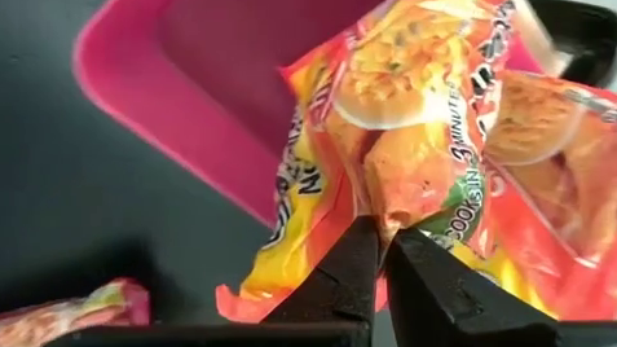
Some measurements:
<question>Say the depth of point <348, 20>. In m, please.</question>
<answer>Looks like 0.207 m.</answer>
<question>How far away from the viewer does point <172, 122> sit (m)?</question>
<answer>Close to 0.195 m.</answer>
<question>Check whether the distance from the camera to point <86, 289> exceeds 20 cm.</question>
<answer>Yes</answer>
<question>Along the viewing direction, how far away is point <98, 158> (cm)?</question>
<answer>22.8 cm.</answer>
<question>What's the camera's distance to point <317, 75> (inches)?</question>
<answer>Depth: 4.8 in.</answer>
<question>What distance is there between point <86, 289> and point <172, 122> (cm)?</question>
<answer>approx 13.1 cm</answer>
